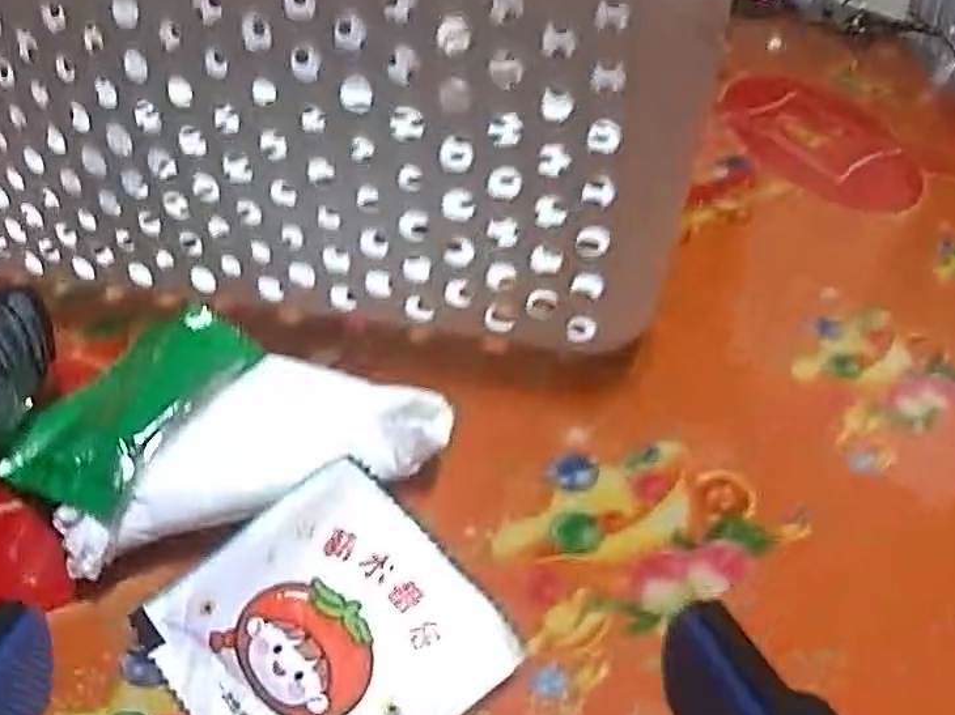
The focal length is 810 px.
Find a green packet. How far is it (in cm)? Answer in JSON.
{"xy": [132, 428], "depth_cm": 19.3}
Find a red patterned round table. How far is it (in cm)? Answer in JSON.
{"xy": [891, 480], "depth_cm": 19.8}
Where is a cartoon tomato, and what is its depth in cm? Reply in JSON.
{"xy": [335, 663], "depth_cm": 16.0}
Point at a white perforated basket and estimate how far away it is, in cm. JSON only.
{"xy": [289, 114], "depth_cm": 19.1}
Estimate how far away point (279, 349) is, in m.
0.258
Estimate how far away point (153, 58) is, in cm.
18.7
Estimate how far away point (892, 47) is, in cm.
49.7
